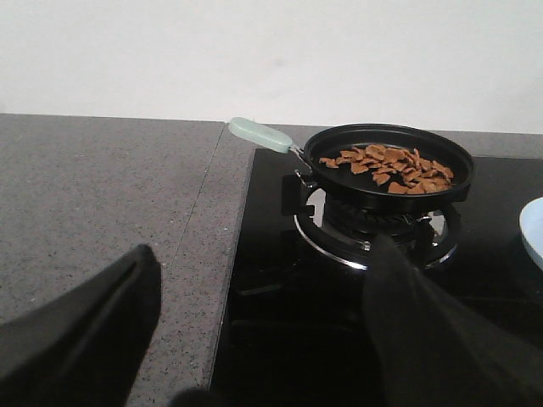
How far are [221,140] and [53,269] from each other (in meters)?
0.316

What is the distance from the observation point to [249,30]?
62.4 centimetres

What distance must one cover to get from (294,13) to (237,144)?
20.8 centimetres

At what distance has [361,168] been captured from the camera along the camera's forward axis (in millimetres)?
434

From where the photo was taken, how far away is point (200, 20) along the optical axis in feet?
2.033

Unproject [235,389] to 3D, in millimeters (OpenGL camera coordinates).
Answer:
(-26, -145, -297)

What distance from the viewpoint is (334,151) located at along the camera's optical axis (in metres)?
0.468

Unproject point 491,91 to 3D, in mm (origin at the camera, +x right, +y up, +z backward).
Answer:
(347, 147, -663)

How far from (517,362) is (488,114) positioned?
70.5 cm

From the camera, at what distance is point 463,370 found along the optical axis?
0.241ft

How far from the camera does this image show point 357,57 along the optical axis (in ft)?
2.099

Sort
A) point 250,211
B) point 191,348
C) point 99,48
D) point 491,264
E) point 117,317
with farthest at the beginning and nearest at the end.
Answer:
point 99,48
point 250,211
point 491,264
point 191,348
point 117,317

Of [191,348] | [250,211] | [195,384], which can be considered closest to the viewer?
[195,384]

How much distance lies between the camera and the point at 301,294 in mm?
372

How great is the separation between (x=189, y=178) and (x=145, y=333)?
0.452 metres

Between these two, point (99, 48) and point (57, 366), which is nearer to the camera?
point (57, 366)

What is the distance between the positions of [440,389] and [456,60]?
0.653 meters

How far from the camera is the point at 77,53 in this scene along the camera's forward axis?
655mm

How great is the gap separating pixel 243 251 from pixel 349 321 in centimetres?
12.8

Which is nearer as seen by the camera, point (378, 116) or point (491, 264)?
point (491, 264)

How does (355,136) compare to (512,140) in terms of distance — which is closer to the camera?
(355,136)

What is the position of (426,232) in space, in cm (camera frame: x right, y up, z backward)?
(13.6, -4.2, -36.9)

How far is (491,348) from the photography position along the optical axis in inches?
2.82
